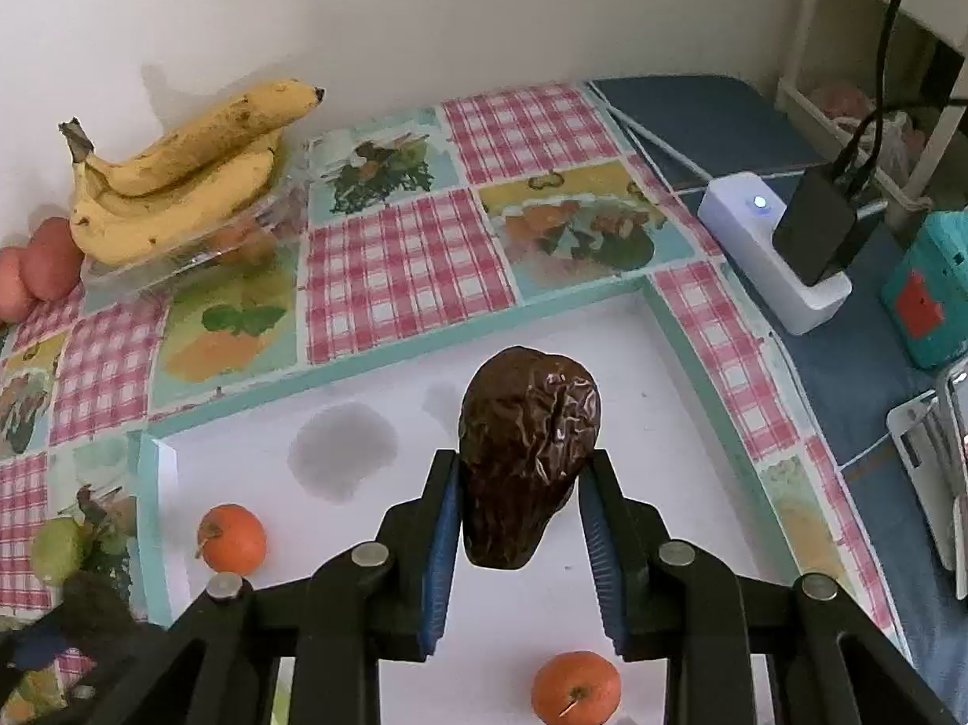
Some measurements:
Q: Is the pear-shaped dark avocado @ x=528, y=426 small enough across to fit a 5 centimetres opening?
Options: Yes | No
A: Yes
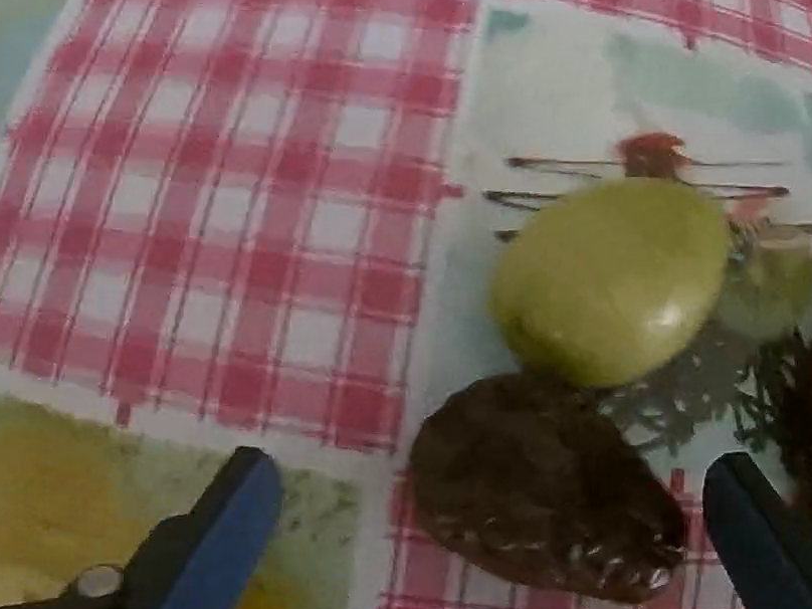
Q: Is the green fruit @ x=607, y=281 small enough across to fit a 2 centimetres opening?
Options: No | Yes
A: No
